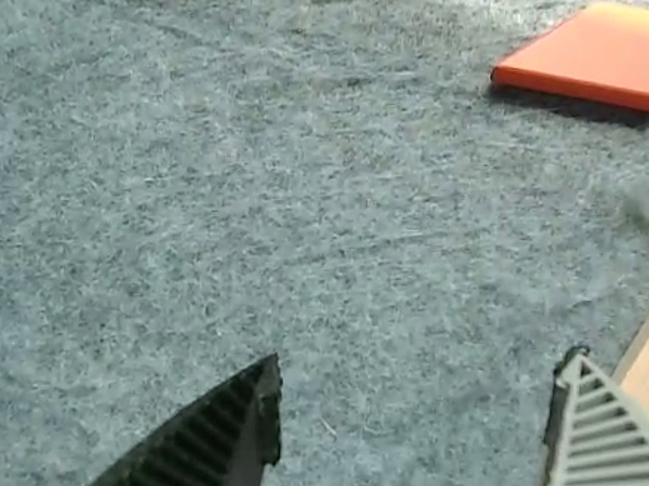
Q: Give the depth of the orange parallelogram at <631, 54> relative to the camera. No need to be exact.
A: 18 centimeters, roughly.
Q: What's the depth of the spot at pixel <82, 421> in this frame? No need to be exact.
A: It's roughly 17 centimeters from the lens.
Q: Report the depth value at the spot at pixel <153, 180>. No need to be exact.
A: I'd say 18 centimeters.
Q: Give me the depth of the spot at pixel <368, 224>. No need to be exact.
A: It's about 18 centimeters away.
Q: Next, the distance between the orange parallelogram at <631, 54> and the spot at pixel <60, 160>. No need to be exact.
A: About 16 centimeters.
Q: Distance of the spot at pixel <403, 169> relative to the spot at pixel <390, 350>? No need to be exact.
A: About 5 centimeters, straight-line.
